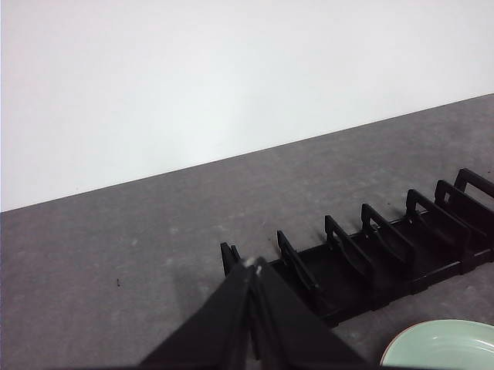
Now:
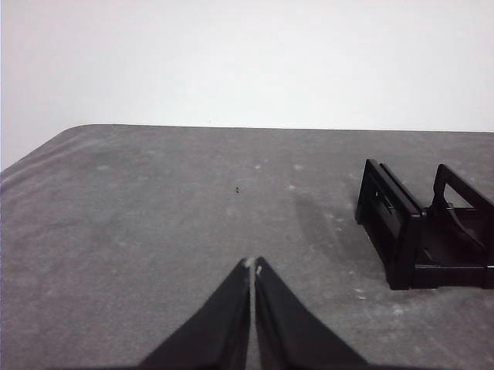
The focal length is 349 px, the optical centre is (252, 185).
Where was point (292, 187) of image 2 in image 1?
[169, 261]
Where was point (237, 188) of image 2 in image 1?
[118, 280]
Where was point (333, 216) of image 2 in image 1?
[208, 289]
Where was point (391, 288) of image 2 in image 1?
[256, 359]
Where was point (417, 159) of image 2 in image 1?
[274, 188]
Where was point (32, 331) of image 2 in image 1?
out of view
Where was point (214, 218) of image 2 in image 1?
[101, 330]
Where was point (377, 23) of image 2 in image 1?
[212, 67]
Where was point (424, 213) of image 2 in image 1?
hidden
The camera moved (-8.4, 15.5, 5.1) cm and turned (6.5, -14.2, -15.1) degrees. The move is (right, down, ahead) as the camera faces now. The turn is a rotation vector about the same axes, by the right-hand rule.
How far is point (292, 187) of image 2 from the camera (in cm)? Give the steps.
Same point in image 1: (169, 261)
Lens distortion: small
Corrected for the turn = (169, 261) rotated by (-6.5, 14.2, 15.1) degrees = (233, 287)
Disparity in y = 287 - 187 = 100 px
Pixels from centre = 287 - 185 = 102 px
Depth = (focal length · move down - pixels from centre · move ahead) / disparity = (349 · 15.5 - 102 · 5.1) / 100 = (5409.5 - 520.2) / 100 = 4889.3 / 100 = 48.9 cm
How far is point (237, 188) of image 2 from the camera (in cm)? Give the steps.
Same point in image 1: (118, 280)
Lens distortion: small
Corrected for the turn = (118, 280) rotated by (-6.5, 14.2, 15.1) degrees = (183, 289)
Disparity in y = 289 - 188 = 101 px
Pixels from centre = 289 - 185 = 104 px
Depth = (focal length · move down - pixels from centre · move ahead) / disparity = (349 · 15.5 - 104 · 5.1) / 101 = (5409.5 - 530.4) / 101 = 4879.1 / 101 = 48.3 cm
